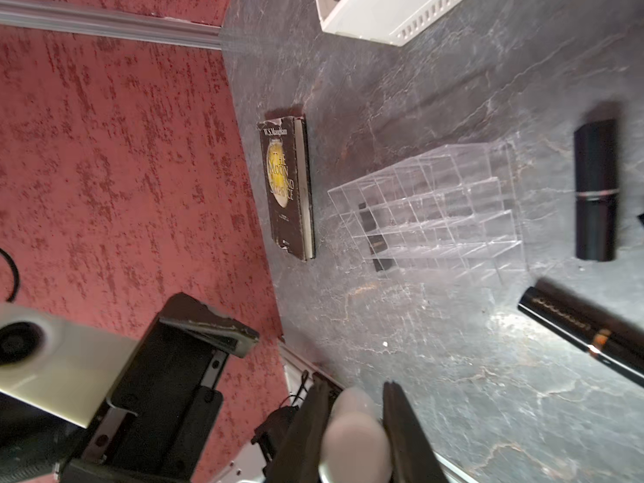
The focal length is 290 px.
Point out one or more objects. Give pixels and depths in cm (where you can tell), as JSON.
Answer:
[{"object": "white lipstick", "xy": [354, 440], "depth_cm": 7.2}, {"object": "dark paperback", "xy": [287, 188], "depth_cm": 49.9}, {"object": "clear organizer", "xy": [426, 207]}]

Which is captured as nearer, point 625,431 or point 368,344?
point 625,431

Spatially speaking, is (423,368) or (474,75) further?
(423,368)

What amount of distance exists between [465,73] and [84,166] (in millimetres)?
695

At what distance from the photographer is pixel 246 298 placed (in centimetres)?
76.4

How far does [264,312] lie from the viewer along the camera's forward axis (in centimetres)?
78.6

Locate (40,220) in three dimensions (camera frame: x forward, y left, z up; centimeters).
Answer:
(58.5, 50.8, 3.6)

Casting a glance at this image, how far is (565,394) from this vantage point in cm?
20.6

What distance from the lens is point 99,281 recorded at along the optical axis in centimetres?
62.5

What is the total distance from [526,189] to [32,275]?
0.772 meters

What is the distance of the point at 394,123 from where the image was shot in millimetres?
293

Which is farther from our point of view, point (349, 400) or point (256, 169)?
point (256, 169)

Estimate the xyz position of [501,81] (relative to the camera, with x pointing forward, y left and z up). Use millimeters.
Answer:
(197, -131, 108)

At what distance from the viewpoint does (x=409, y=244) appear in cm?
30.9

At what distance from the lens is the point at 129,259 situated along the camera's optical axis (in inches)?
25.55

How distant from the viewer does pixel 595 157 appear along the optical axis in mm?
149

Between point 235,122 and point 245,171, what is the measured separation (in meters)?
0.115

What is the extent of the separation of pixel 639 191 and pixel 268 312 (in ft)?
2.441
